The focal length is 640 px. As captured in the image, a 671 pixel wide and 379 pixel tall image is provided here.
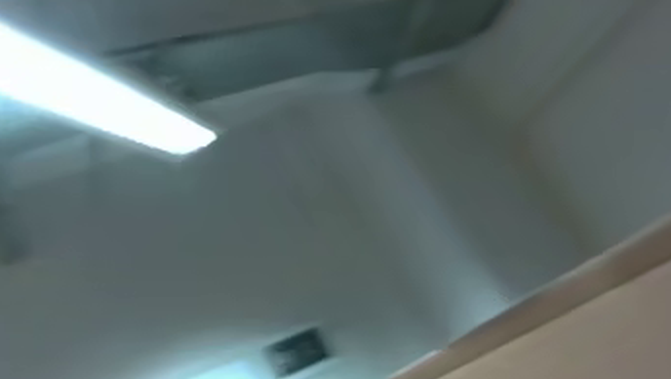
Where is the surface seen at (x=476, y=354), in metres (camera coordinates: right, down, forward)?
(0.175, 0.208, 0.810)

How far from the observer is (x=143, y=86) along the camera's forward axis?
5.714ft

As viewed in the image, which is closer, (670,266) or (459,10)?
(670,266)

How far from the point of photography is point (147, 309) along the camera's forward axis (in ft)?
8.056

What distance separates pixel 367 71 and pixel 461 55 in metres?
0.609

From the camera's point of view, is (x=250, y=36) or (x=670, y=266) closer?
(x=670, y=266)

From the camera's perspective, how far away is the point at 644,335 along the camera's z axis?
0.626 m

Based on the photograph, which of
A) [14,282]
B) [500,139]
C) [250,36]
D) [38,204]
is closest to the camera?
[250,36]

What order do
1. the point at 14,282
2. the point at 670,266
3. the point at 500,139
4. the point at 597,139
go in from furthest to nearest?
the point at 500,139 → the point at 597,139 → the point at 14,282 → the point at 670,266

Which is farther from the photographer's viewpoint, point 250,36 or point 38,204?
point 38,204

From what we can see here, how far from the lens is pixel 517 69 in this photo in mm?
2952

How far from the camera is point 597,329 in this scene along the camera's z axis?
665 mm

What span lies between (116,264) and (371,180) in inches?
47.56

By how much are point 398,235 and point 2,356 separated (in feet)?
5.669

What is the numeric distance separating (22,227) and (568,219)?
7.640 ft

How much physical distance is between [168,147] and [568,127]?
1700 millimetres

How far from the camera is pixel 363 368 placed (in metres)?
2.616

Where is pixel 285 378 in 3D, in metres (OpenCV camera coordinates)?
(-0.203, 0.757, 2.498)

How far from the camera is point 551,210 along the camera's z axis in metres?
2.927

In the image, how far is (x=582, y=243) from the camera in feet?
9.372

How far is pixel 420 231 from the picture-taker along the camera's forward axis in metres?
2.807

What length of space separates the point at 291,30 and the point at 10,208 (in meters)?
1.367

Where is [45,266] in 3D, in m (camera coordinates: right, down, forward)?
(-1.170, 0.309, 2.416)
